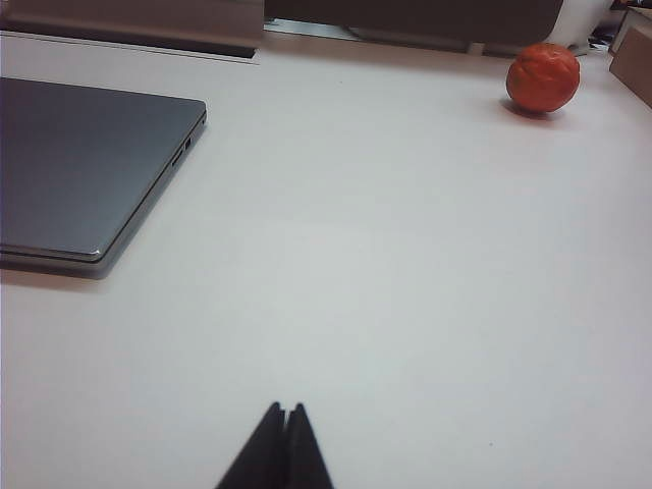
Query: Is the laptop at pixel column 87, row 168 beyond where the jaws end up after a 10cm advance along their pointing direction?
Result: Yes
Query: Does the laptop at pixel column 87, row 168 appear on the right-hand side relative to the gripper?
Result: No
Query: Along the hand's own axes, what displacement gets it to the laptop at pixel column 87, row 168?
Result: 16.9cm left, 4.5cm down, 24.2cm forward
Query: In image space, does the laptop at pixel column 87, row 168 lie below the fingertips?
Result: No
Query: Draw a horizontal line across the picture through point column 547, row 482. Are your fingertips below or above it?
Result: Above
